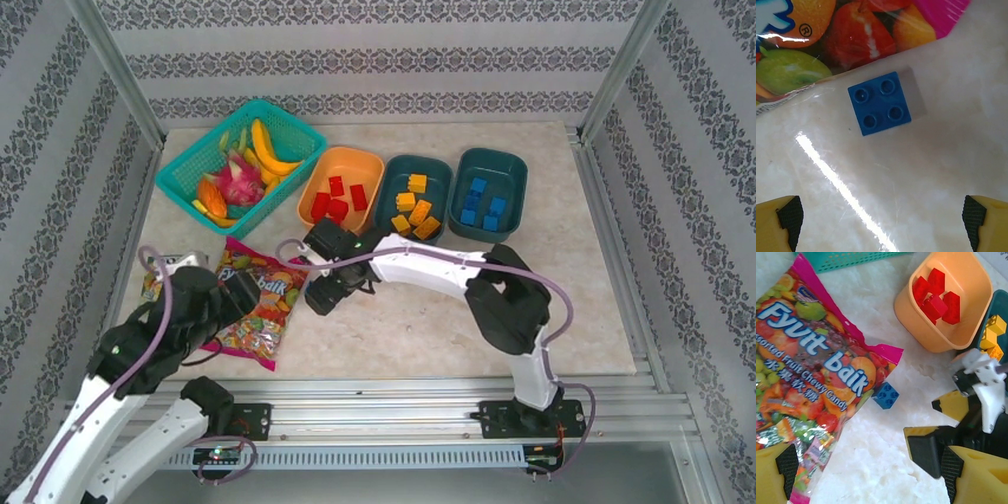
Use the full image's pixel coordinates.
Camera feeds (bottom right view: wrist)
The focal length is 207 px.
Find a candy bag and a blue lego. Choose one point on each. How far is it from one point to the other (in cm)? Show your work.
Candy bag: at (803, 372), depth ≈ 24.0 cm
Blue lego: at (886, 395), depth ≈ 32.6 cm
Offset across the image ≈ 10.8 cm
Depth offset = 32.6 - 24.0 = 8.6 cm
Total distance = √(offset across the image² + depth offset²) = √(10.8² + 8.6²) = 13.8 cm
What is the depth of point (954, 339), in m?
0.420
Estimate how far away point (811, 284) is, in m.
0.289
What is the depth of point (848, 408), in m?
0.264
